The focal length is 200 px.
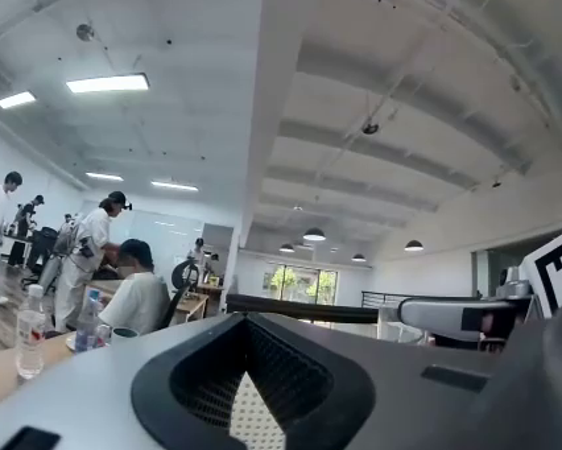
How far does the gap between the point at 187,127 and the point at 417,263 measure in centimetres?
696.0

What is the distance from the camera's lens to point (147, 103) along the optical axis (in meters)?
2.644

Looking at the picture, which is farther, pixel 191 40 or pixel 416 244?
pixel 416 244

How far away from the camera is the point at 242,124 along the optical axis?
10.873ft

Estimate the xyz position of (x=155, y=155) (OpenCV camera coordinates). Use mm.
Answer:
(-3153, -1800, 4240)

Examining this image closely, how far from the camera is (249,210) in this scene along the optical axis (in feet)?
10.802

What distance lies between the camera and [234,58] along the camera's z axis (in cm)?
205.9

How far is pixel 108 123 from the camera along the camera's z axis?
2973mm

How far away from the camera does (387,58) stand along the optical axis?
6.214 feet

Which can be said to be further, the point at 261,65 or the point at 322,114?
the point at 322,114

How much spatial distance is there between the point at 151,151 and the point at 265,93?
4.478 m

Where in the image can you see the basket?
[256,438]

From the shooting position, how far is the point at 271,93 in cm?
105.3

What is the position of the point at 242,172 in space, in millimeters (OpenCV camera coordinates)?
(-984, -1373, 4965)

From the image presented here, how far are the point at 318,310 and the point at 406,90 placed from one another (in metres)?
3.010

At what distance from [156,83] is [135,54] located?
0.580 metres

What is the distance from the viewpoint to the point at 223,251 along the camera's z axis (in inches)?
207.65

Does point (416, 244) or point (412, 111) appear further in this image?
point (416, 244)
